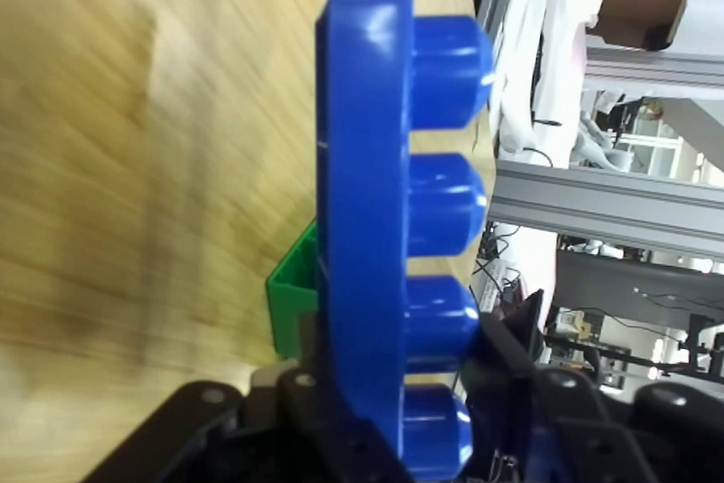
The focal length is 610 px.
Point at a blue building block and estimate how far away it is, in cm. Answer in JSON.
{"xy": [403, 64], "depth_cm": 12.5}
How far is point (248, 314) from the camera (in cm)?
21.0
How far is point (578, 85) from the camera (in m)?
1.39
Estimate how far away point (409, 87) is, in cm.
12.8
